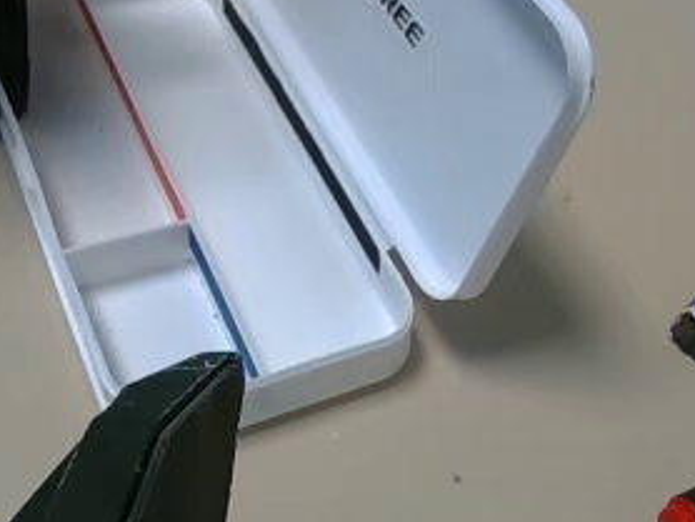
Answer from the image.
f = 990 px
In this picture, how far from the camera is the white pencil case at (426, 6)? No need to be exact.
Around 27 centimeters.
Check which of the point at (256, 198) and the point at (18, 440) is farther from the camera.
The point at (256, 198) is further.
How far are the white pencil case at (426, 6) and the point at (18, 440) from each other? No need to be exact.
Roughly 16 centimeters in a straight line.
Compute the depth of the point at (21, 148) in camera coordinates. No need to be exact.
Roughly 31 centimeters from the viewpoint.
Work out how far the point at (426, 38) is from the camera's viewpoint. No need to be exact.
The camera is 27 centimeters from the point at (426, 38).
I want to know how far the point at (418, 161) is from the camera. No need to be exact.
Roughly 28 centimeters from the viewpoint.
Has the point at (358, 503) got more than 30 centimeters of space between it and the camera? (yes/no)
no
